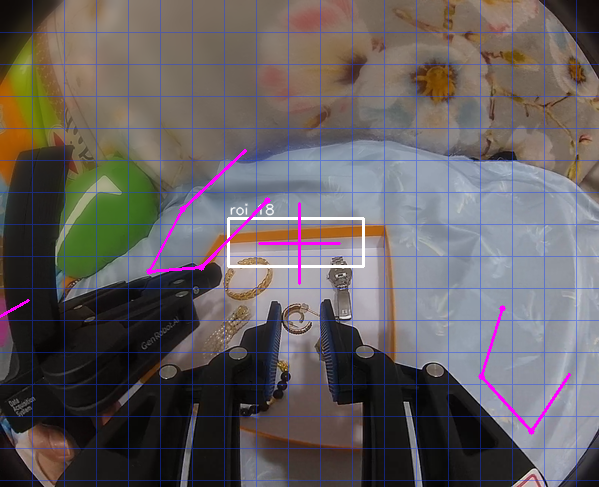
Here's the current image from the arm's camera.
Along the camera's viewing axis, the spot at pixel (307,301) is 222 millimetres out.
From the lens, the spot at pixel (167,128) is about 360 millimetres away.
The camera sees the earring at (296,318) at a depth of 210 millimetres.
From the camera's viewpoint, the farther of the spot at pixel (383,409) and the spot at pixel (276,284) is the spot at pixel (276,284).
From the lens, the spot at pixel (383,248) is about 240 millimetres away.
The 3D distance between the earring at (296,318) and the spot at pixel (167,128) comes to 433 millimetres.
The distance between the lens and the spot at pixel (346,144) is 319 millimetres.
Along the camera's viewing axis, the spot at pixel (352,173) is 293 millimetres out.
